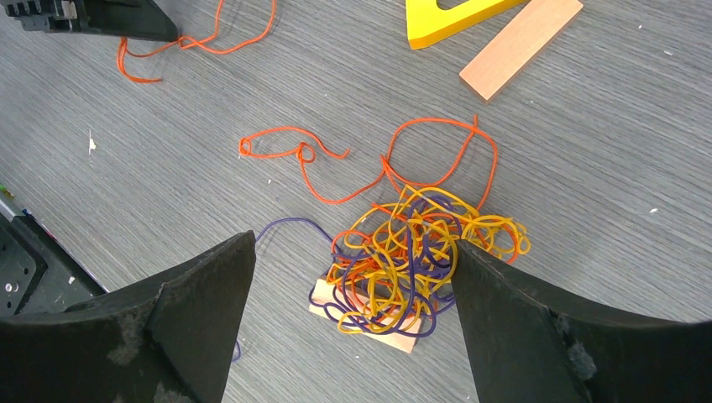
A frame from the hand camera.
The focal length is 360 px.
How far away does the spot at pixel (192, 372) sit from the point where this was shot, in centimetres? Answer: 9.5 centimetres
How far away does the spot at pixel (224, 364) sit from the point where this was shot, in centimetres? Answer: 11.7 centimetres
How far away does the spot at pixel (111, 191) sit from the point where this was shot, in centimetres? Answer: 33.2 centimetres
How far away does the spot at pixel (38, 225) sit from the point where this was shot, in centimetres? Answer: 36.1 centimetres
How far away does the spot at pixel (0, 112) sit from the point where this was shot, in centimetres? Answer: 38.4 centimetres
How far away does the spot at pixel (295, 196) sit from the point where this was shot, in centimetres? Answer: 27.5 centimetres
